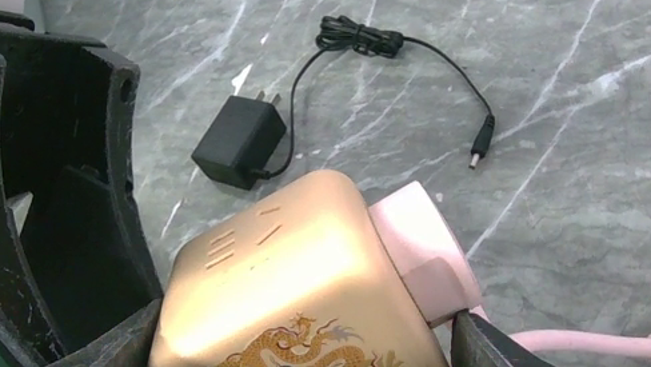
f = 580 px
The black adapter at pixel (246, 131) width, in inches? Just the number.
1.6
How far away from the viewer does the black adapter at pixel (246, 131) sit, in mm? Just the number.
338
